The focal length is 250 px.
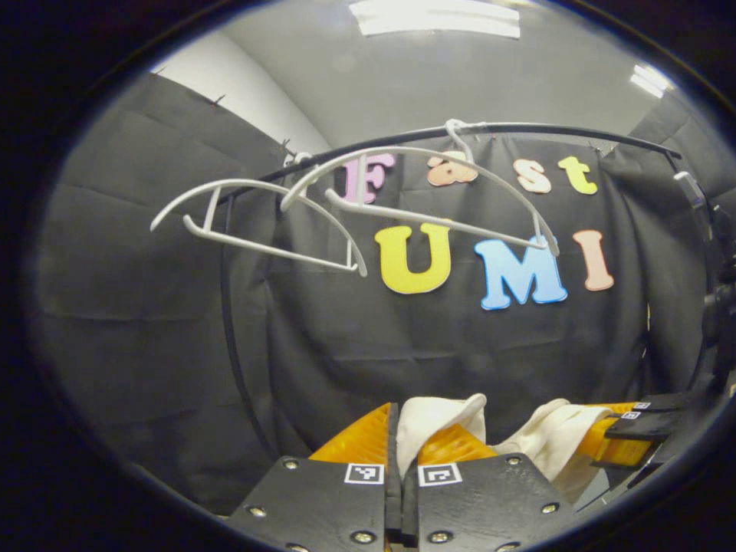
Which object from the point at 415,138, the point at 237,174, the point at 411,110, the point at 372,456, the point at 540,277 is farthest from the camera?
the point at 411,110

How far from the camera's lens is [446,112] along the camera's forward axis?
1910 millimetres

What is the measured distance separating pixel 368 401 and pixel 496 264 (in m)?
0.723

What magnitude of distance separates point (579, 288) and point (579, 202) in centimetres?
41.9

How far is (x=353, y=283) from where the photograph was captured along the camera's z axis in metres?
0.942

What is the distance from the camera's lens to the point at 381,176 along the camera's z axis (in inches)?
41.67

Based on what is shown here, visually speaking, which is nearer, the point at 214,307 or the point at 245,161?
the point at 214,307

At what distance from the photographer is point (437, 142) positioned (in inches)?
40.73

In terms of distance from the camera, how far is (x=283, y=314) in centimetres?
97.8

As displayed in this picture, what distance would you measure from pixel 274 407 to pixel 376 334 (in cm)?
59.4

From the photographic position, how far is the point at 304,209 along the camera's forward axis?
3.634 ft

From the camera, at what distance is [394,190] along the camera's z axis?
1.028 meters

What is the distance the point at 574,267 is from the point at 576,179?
0.489m

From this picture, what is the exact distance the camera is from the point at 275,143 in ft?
3.817

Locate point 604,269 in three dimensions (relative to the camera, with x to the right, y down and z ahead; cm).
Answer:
(84.6, -3.4, 57.6)

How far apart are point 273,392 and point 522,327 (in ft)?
3.379

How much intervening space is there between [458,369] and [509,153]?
1.075m

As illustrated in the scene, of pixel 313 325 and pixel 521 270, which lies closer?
pixel 521 270

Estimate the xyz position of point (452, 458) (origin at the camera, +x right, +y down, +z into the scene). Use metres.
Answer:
(0.034, 0.092, 0.074)

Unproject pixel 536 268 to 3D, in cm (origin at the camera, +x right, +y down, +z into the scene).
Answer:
(57.8, -3.2, 70.3)

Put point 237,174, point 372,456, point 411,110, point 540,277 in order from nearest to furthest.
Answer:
point 372,456
point 540,277
point 237,174
point 411,110

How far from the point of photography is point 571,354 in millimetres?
568

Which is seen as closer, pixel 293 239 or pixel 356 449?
pixel 356 449
